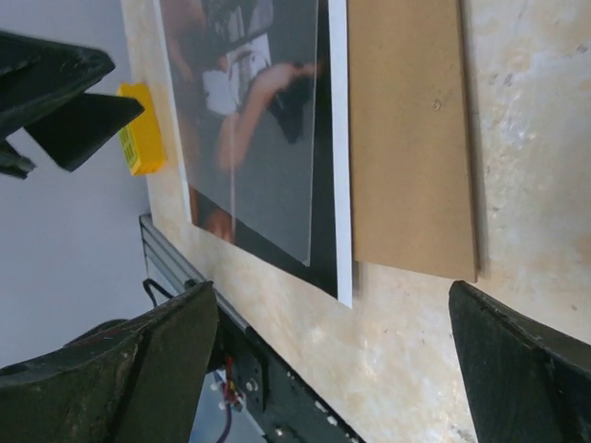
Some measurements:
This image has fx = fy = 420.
Is the fingertip distance to the brown board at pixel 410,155 shorter than 5.5 cm? (Y/N)
N
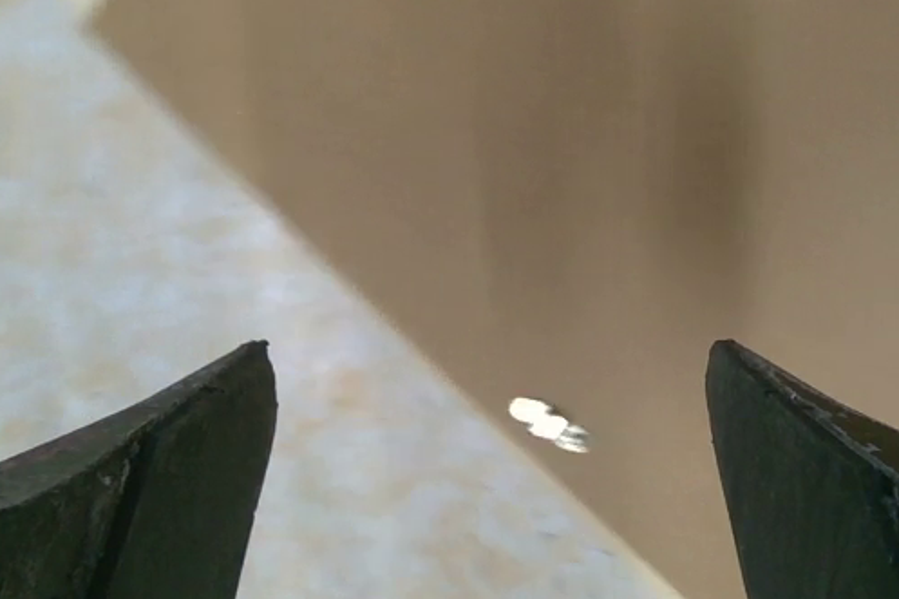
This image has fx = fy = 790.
Is the fingertip distance to the brown board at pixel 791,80 shorter than 8.6 cm? (Y/N)
N
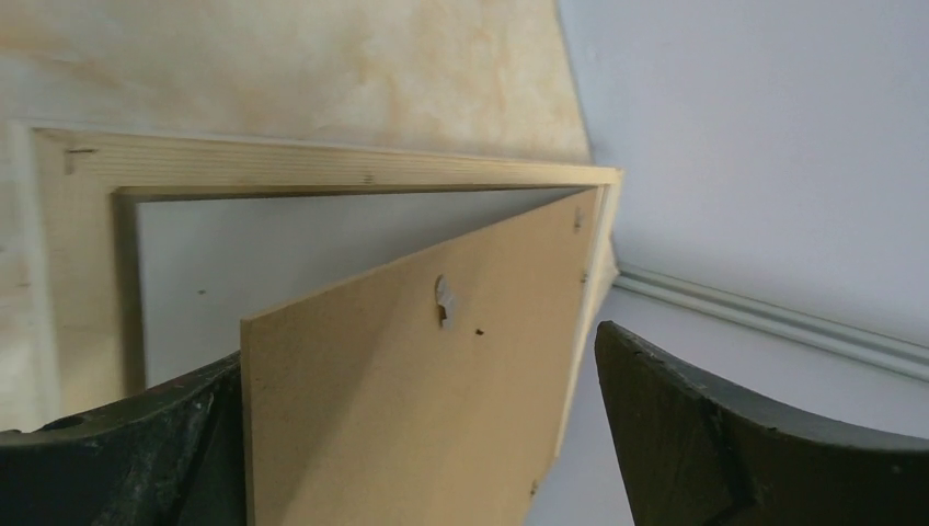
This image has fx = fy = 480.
Is the fingertip distance to the brown board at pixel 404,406 shorter than 10 cm? (Y/N)
Y
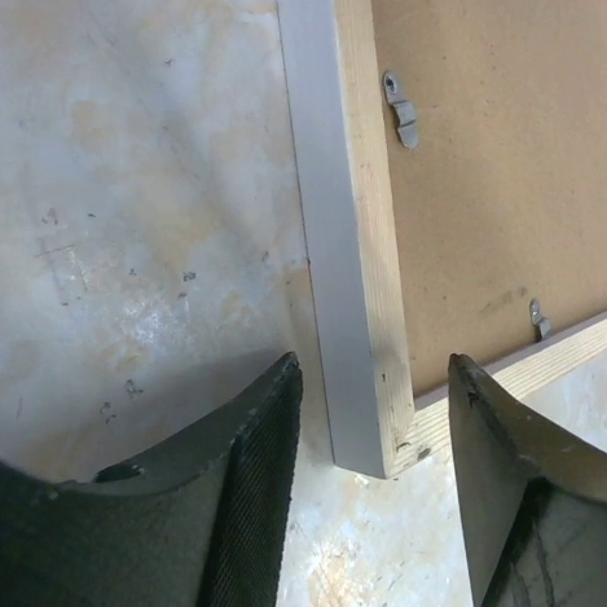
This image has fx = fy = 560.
Is the fingertip distance to the metal clip at pixel 408,127 shorter than 4.6 cm? (Y/N)
N
